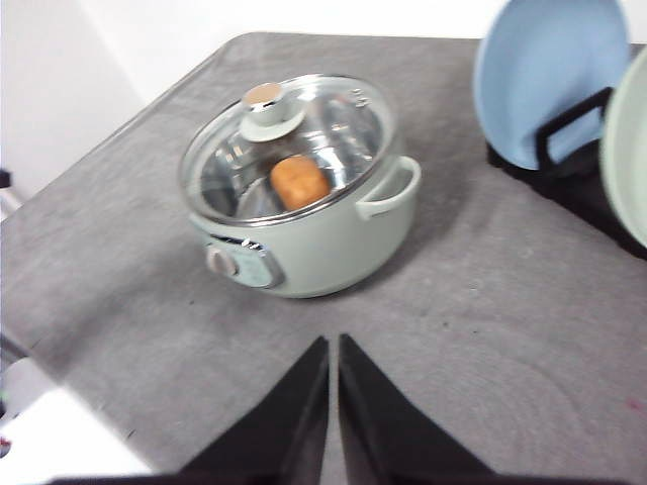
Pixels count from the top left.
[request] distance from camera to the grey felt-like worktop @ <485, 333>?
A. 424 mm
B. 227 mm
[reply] A
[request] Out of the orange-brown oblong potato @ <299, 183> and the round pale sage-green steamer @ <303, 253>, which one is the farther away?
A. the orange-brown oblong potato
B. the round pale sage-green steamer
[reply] A
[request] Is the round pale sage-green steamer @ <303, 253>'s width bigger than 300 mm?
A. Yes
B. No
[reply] B
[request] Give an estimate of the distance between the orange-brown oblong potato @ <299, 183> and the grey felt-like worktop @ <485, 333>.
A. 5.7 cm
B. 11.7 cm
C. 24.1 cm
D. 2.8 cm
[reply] C
